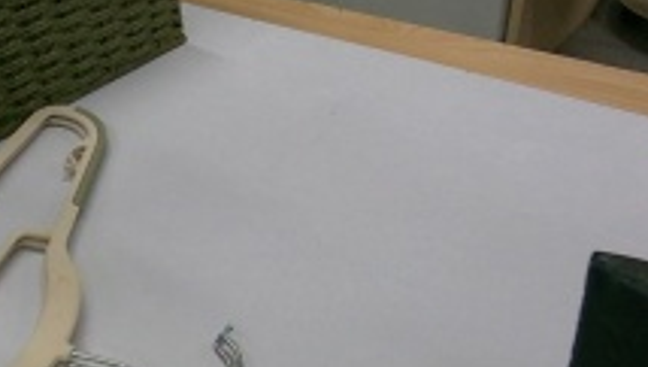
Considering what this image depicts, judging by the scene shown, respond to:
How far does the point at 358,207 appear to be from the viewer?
1.227ft

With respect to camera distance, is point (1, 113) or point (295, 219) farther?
point (1, 113)

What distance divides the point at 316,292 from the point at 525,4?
4.548ft

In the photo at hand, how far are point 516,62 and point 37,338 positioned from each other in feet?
1.361

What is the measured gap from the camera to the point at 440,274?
1.086 ft

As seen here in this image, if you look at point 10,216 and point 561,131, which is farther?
point 561,131

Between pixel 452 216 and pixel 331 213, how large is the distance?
64 mm

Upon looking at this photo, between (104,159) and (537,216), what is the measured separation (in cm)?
26.1

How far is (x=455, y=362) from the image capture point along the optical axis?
28.7 centimetres

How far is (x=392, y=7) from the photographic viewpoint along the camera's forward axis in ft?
5.549

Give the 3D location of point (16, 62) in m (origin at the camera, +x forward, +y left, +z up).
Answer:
(0.429, 0.210, 0.084)

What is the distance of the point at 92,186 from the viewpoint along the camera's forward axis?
39.4 cm

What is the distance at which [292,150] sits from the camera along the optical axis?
42.2 centimetres

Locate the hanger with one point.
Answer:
(28, 313)

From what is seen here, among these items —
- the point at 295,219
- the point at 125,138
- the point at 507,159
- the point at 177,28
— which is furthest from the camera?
the point at 177,28

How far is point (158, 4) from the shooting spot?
1.694 ft

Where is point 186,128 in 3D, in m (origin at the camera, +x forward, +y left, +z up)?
(0.446, 0.095, 0.037)

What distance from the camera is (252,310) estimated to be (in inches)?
12.21
